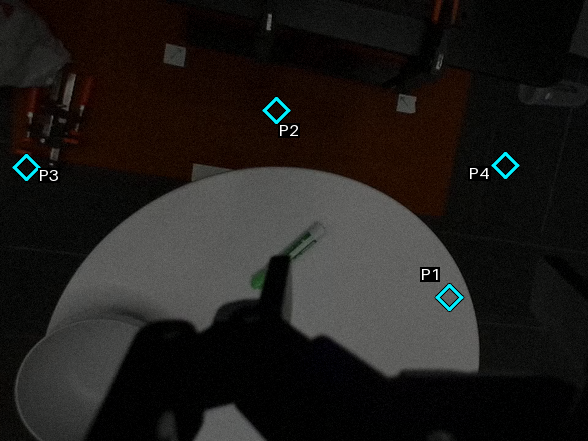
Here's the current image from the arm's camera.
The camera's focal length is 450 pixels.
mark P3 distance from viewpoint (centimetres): 122
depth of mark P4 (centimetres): 140
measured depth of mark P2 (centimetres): 125
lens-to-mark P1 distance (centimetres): 63
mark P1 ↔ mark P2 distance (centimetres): 80
